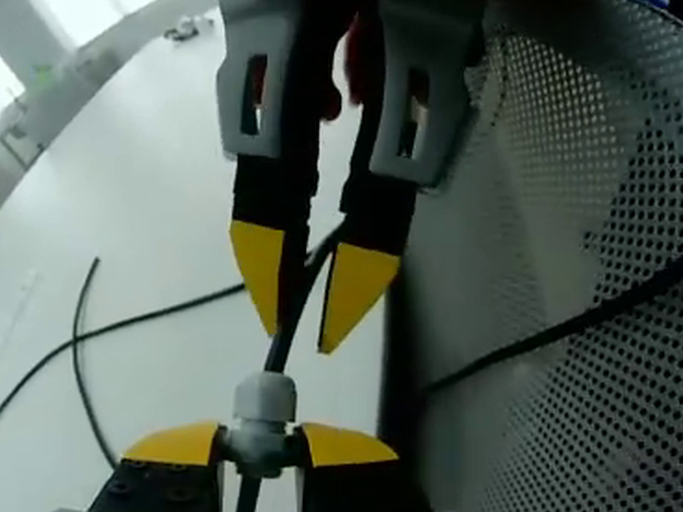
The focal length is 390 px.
Q: Which has the larger depth value, the spot at pixel x=448, y=294 or the spot at pixel x=463, y=377? Tell me briefly.
A: The more distant is the spot at pixel x=448, y=294.
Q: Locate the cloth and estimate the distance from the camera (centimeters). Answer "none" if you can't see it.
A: none
